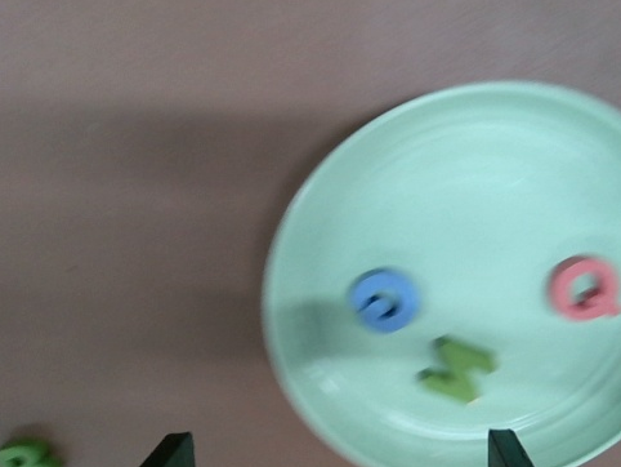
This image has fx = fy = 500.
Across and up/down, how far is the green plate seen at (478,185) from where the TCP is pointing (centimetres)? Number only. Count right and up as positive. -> 6.0, 8.5
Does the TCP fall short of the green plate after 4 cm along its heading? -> yes
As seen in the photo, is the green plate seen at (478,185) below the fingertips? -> no
